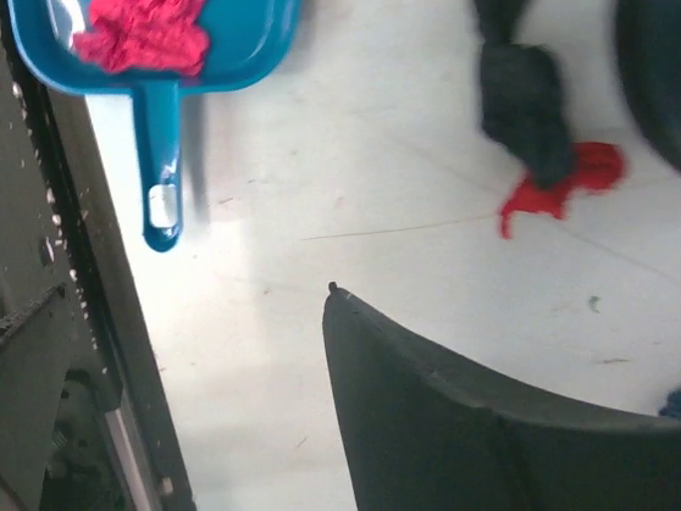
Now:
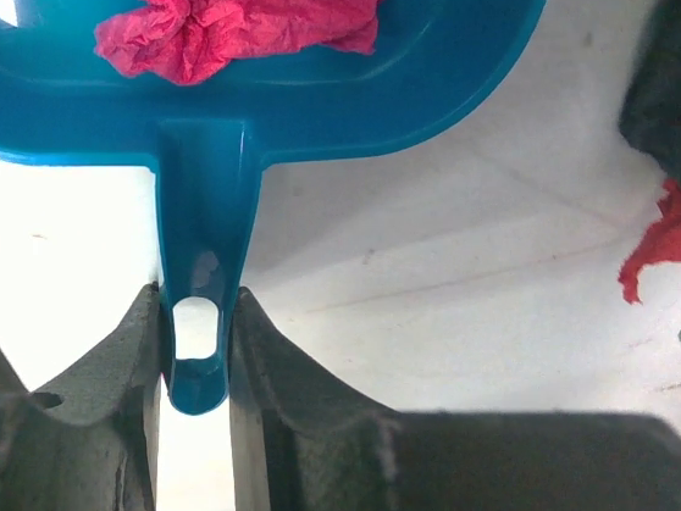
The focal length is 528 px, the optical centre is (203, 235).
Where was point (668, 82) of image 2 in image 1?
[494, 98]
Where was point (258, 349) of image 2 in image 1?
on the gripper
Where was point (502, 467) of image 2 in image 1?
on the gripper
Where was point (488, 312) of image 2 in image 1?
[429, 258]
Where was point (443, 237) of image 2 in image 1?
[386, 193]
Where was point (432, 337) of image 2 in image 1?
[392, 274]
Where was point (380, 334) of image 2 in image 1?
[354, 265]
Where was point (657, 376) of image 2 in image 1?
[588, 346]
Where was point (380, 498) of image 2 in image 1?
on the gripper
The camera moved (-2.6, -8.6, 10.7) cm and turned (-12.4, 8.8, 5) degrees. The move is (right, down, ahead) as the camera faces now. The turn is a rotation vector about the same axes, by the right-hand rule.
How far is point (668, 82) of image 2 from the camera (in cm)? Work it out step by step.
Same point in image 1: (494, 98)
Lens distortion: too large to triangulate
Estimated depth ≈ 12.7 cm
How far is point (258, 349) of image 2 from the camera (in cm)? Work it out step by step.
Same point in image 1: it moves with the camera, so can't triangulate
Estimated depth ≈ 9.9 cm
